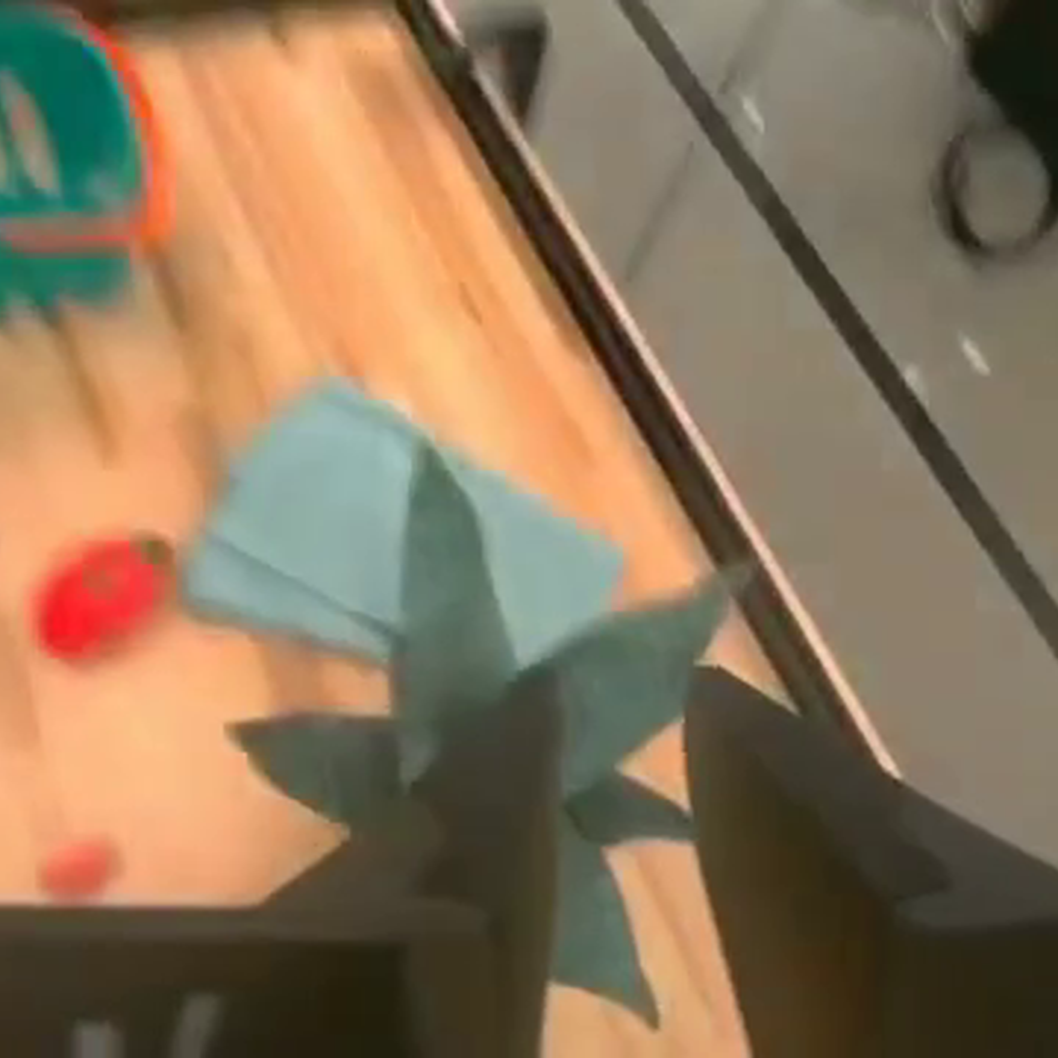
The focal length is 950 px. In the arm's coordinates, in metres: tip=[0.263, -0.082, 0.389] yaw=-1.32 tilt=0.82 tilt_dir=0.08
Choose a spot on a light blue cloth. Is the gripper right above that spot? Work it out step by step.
Light blue cloth: pixel (295, 562)
Spot straight below the gripper: (417, 919)
Offset right in the image ≈ -0.078 m
Offset up in the image ≈ 0.179 m
Image right, in the arm's axes = (cos(yaw), sin(yaw)) = (cos(-1.32), sin(-1.32)) = (0.248, -0.969)
Image up, in the arm's axes = (-sin(yaw), cos(yaw)) = (0.969, 0.248)
Move = offset right × image right + offset up × image up = -0.078 × (0.248, -0.969) + 0.179 × (0.969, 0.248) = (0.154, 0.120) m
Target = tip + move = (0.263, -0.082) + (0.154, 0.120) = (0.417, 0.038) m
Length of the move = √(0.154² + 0.120²) = 0.195 m
Lined up (within 0.02 m)? 0.195 ≥ 0.02, so no
